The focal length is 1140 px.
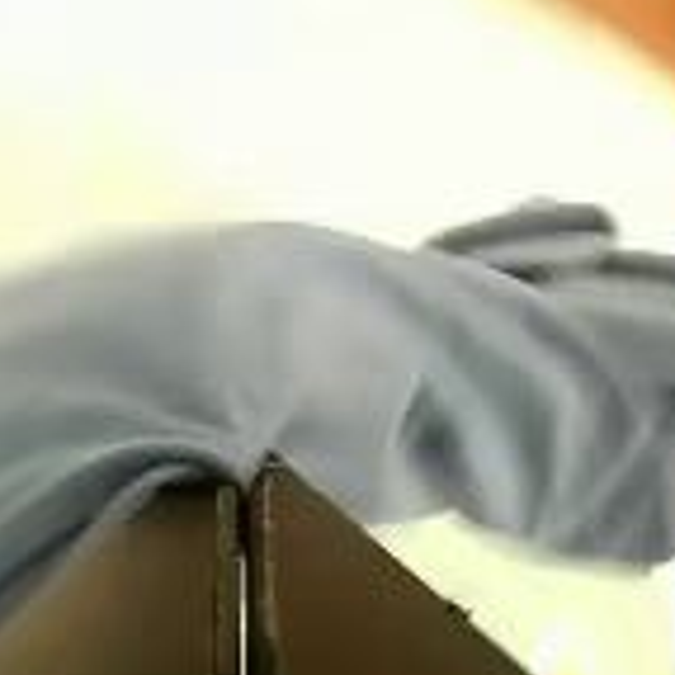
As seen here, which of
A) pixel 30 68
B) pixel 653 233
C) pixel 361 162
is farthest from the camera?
pixel 653 233

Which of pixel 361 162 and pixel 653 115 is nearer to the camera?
pixel 361 162

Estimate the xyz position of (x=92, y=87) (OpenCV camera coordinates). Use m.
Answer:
(-0.123, -0.125, 0.559)

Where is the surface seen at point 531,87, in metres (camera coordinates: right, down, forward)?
(0.165, -0.214, 0.980)

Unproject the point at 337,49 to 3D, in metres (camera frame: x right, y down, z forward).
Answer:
(0.000, -0.191, 0.748)

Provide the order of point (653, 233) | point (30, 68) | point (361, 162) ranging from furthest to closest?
point (653, 233) → point (361, 162) → point (30, 68)

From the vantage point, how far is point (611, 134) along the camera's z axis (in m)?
1.095

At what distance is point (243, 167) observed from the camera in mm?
641

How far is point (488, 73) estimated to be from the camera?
3.028ft

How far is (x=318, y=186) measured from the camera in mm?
694

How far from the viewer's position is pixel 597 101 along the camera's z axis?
1.089 metres

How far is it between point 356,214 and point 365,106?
88mm

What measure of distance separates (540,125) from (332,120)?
1.018 ft

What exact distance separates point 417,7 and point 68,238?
0.431 meters

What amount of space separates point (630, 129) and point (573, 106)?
4.70 inches

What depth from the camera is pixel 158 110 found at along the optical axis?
23.40 inches

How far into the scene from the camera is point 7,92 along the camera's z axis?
0.509m

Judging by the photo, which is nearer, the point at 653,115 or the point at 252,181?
the point at 252,181

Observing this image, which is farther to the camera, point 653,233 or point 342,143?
point 653,233

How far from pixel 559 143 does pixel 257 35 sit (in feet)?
1.297

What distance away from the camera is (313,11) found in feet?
2.414

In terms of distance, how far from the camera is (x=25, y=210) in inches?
20.05

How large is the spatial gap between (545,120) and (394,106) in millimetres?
241
